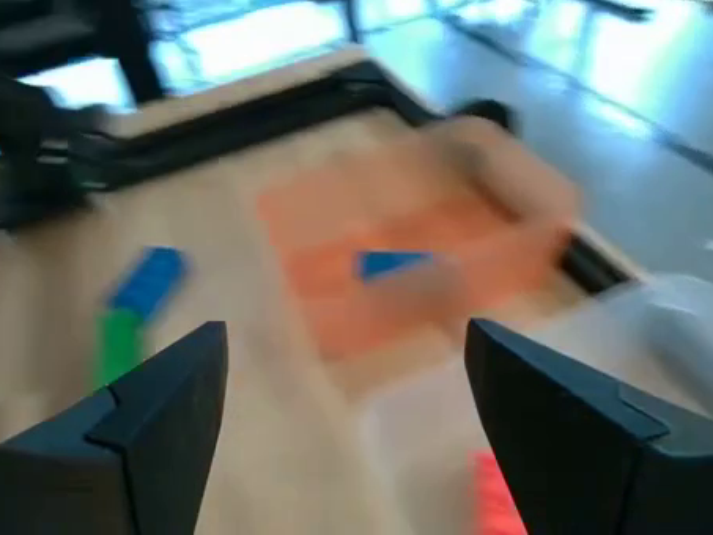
Relative to the gripper's fingertips, the closer of the orange bin @ (449, 194) and the green block @ (121, 351) is the green block.
From the blue block @ (153, 282), the jaws are off to the right as seen in the photo.
Looking at the image, the orange bin @ (449, 194) is positioned relative to the blue block @ (153, 282) in this vertical direction: up.
